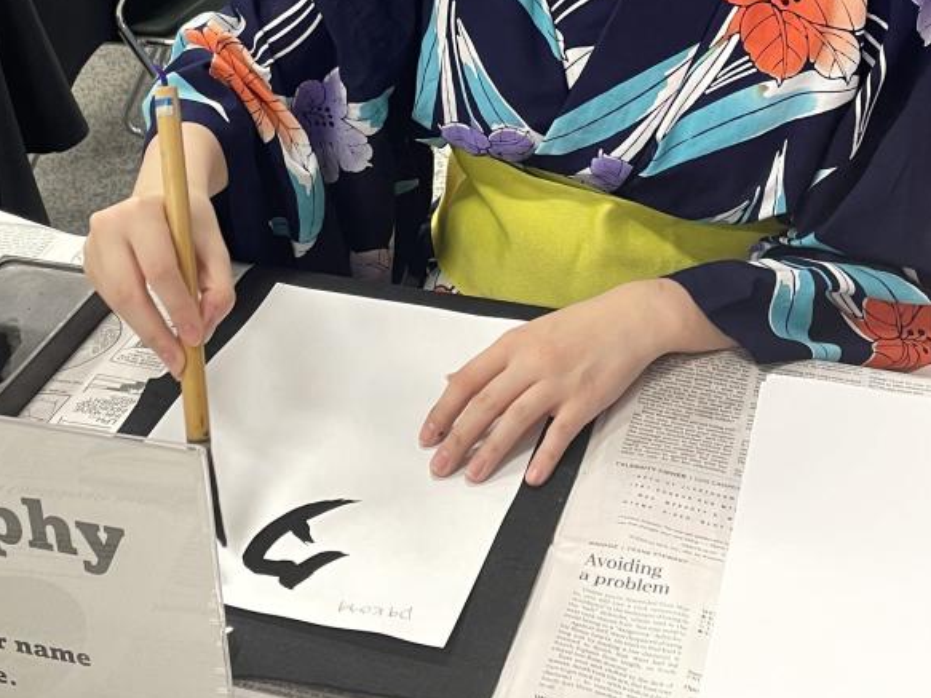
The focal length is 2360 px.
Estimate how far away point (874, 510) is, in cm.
131.1
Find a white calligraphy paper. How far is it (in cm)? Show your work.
Position in the image: (348, 465)
Endpoints: (310, 293), (384, 634)
Apparent span = sqrt((384 - 310)^2 + (634 - 293)^2) = 349 px
Physical span: about 19.9 cm
Depth = focal length * physical span / apparent span = 2360 * 19.9 / 349 = 134.6 cm
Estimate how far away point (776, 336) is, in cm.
144.2
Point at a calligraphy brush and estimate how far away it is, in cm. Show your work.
Position in the image: (190, 280)
Endpoints: (165, 85), (222, 545)
Apparent span = sqrt((222 - 165)^2 + (545 - 85)^2) = 464 px
Physical span: about 24.1 cm
Depth = focal length * physical span / apparent span = 2360 * 24.1 / 464 = 122.6 cm
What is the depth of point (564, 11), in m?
1.581
